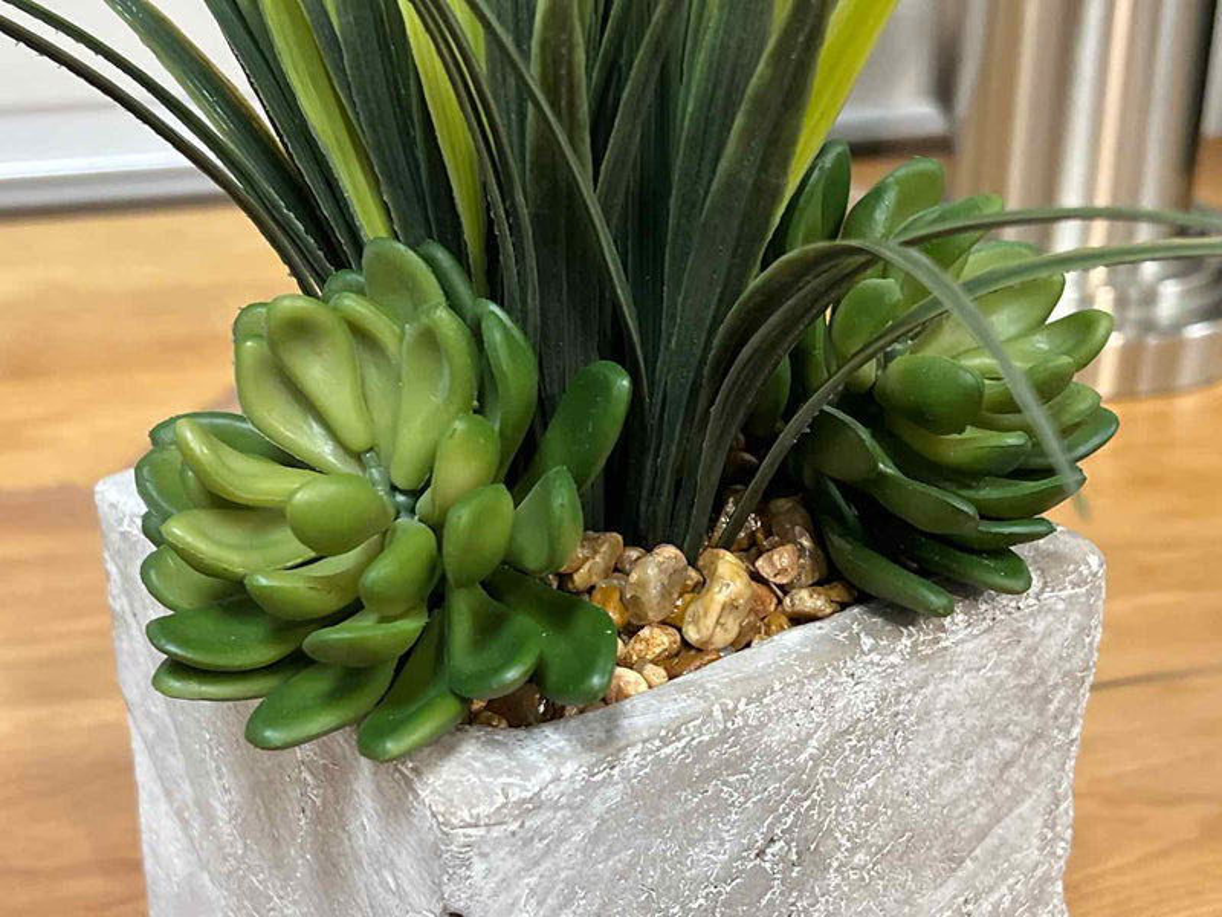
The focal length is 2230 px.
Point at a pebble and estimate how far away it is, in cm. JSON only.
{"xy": [718, 601], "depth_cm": 33.7}
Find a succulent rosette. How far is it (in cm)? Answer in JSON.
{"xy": [379, 515], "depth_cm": 30.9}
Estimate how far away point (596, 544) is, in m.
0.341
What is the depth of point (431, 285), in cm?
32.6
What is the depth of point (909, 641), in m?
0.343
